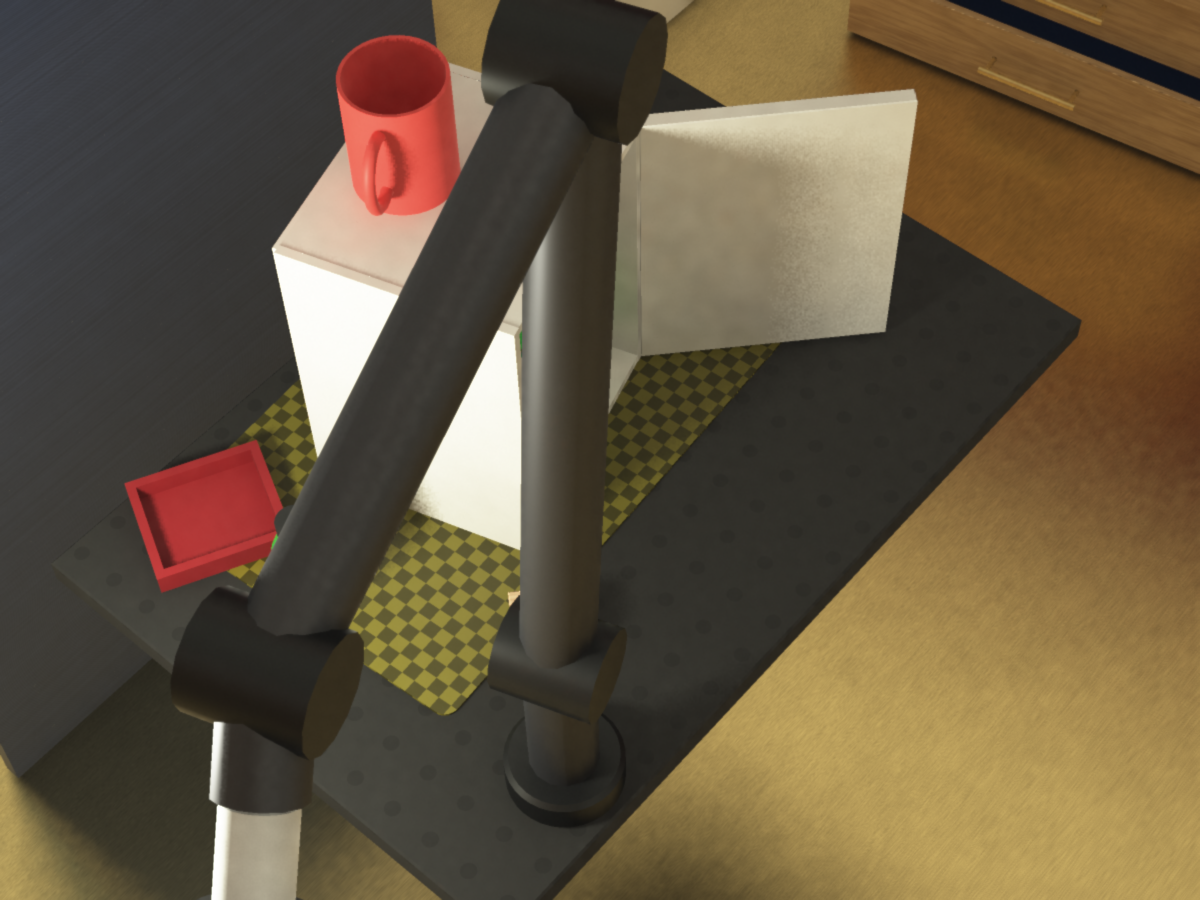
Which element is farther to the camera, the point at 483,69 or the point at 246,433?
the point at 246,433

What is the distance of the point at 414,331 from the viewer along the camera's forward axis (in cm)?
115.6

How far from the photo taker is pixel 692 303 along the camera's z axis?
6.239 feet

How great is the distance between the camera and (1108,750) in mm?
2606

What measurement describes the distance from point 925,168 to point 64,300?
140.2 centimetres

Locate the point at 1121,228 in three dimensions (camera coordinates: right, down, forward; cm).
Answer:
(72.7, -30.9, 307.0)

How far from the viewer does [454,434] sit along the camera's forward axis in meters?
1.74

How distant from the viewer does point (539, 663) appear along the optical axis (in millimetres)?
1539

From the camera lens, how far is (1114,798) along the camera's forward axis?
257.1cm

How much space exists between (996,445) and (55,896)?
129.6cm

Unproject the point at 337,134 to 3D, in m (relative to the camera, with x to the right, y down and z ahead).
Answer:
(-0.286, -0.344, 2.401)

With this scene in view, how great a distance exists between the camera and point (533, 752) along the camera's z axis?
1.66 meters

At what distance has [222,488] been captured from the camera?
6.172 feet

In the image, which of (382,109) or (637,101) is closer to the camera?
(637,101)

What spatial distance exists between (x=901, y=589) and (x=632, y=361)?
90.3cm

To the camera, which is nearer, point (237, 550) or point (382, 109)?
point (382, 109)

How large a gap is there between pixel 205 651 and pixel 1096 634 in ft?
5.74
